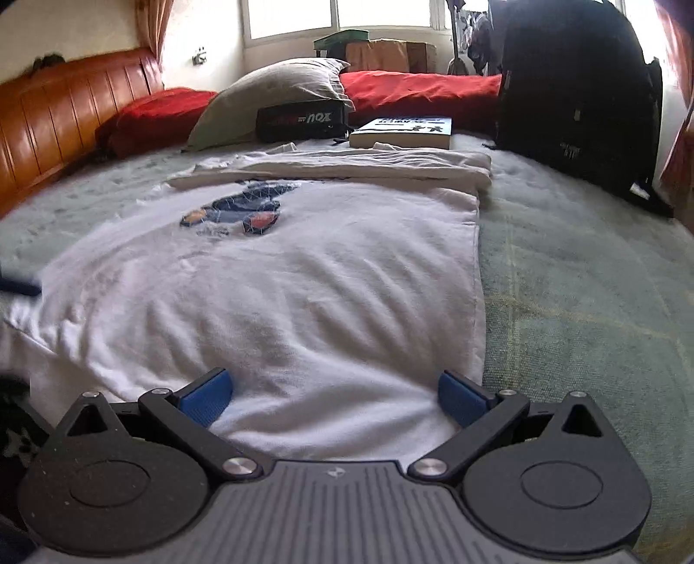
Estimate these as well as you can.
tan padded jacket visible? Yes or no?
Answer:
No.
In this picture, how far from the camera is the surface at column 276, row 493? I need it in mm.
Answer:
51
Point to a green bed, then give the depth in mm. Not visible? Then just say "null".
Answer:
column 577, row 277, 196 mm
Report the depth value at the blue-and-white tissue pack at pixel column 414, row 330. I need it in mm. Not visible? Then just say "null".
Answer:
null
